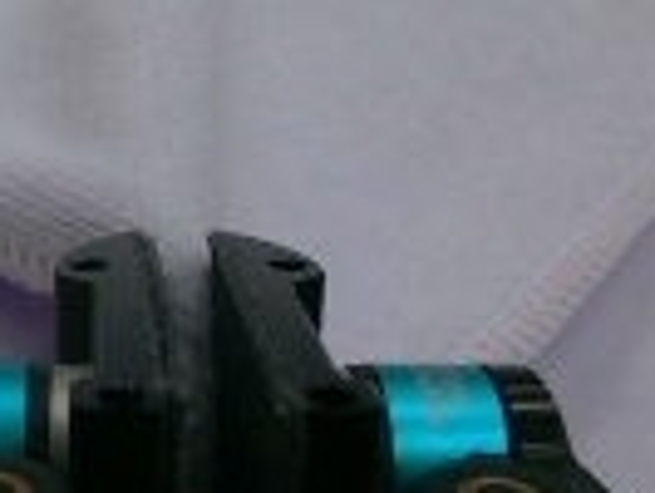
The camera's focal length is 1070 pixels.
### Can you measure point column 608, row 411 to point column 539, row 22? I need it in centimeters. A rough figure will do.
Approximately 9 centimeters.

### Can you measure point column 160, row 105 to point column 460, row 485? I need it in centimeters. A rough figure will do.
Approximately 10 centimeters.

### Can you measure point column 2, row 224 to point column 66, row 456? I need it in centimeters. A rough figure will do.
Approximately 6 centimeters.

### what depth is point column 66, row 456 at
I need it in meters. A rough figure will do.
The depth is 0.08 meters.

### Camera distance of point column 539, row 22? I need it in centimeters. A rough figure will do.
22 centimeters, roughly.

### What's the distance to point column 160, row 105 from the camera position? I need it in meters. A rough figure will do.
Approximately 0.17 meters.

